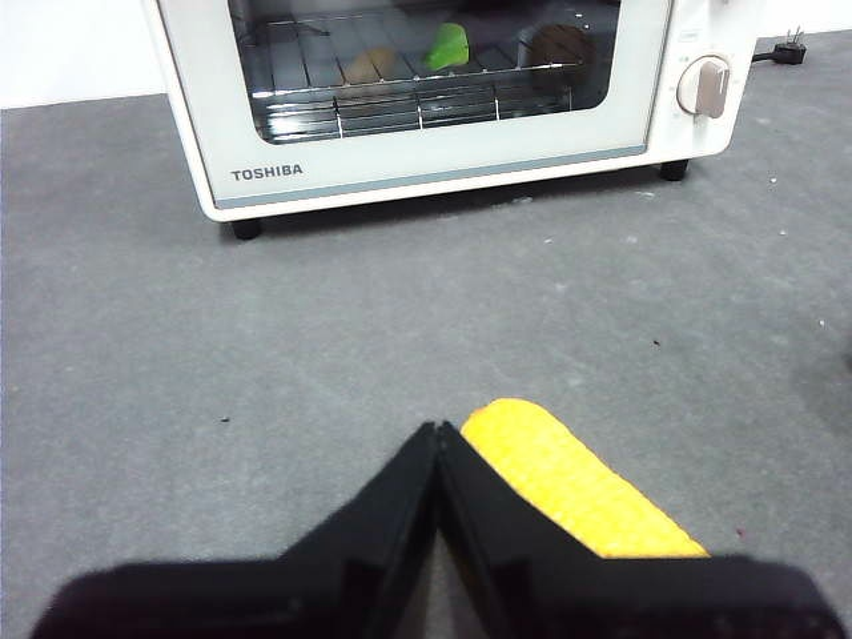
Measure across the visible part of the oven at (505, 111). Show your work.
Physical size ≈ 35.7 cm
Opposite edges: (173, 111), (736, 111)
Size in the image = 736 − 173 = 563 px
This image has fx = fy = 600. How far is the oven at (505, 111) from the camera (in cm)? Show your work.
Distance = focal length × physical size ÷ size in the image = 600 × 35.7 ÷ 563 = 38.0 cm
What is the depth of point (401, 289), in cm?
36.2
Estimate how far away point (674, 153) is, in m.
0.42
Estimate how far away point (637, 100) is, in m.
0.40
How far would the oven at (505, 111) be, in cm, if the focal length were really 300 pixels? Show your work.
Distance = focal length × physical size ÷ size in the image = 300 × 35.7 ÷ 563 = 19.0 cm
